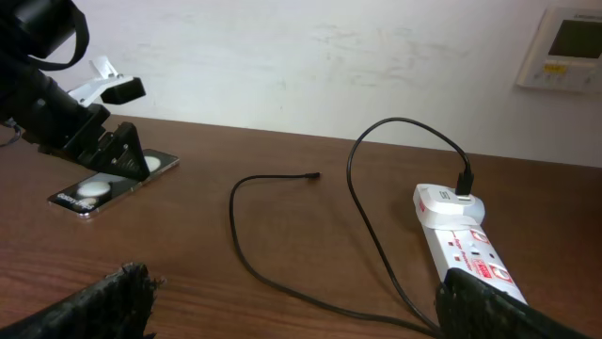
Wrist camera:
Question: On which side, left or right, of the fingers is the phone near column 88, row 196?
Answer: left

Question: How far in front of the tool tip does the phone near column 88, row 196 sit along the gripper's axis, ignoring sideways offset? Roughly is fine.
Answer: 27 cm

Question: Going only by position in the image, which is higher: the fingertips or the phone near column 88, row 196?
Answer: the phone near column 88, row 196

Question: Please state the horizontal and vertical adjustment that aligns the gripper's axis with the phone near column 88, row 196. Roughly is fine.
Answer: left by 27 cm and down by 13 cm

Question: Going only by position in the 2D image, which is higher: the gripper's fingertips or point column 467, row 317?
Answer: the gripper's fingertips

